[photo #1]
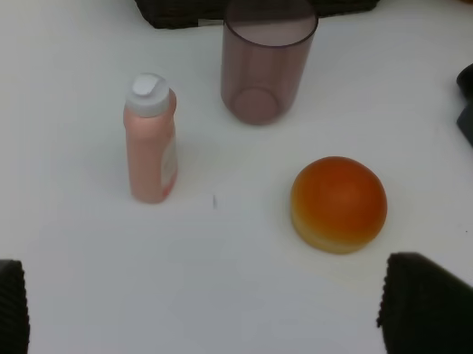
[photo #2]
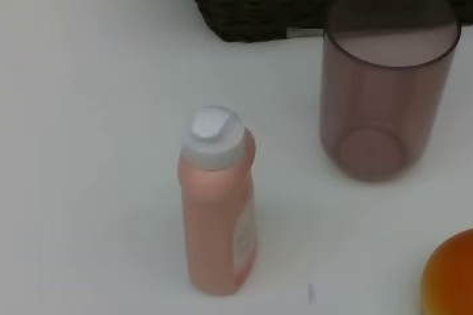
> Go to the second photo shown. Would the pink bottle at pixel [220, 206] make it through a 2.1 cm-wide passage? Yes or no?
no
